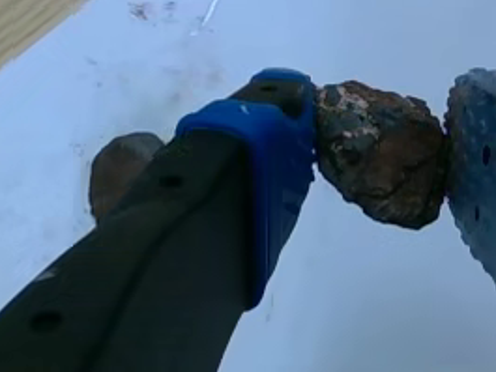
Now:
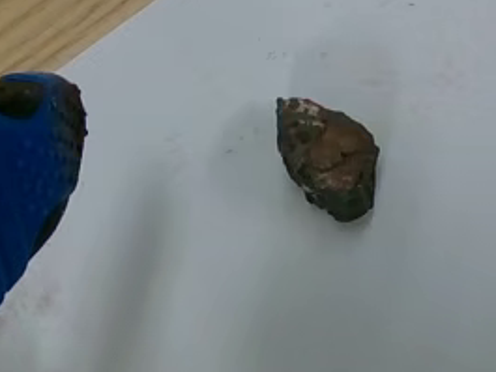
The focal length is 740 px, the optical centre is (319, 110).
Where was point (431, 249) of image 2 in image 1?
out of view
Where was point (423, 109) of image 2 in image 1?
out of view
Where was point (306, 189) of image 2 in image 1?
moved
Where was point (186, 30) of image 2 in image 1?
out of view
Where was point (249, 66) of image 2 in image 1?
out of view
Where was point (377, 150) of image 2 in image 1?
moved
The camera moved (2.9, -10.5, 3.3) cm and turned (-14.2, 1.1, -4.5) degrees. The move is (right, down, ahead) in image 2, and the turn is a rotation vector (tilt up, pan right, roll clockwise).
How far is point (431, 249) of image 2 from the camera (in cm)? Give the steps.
In image 1: out of view, so can't triangulate
Depth ≈ 16.3 cm
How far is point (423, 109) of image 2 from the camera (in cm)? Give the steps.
In image 1: out of view, so can't triangulate
Depth ≈ 16.2 cm
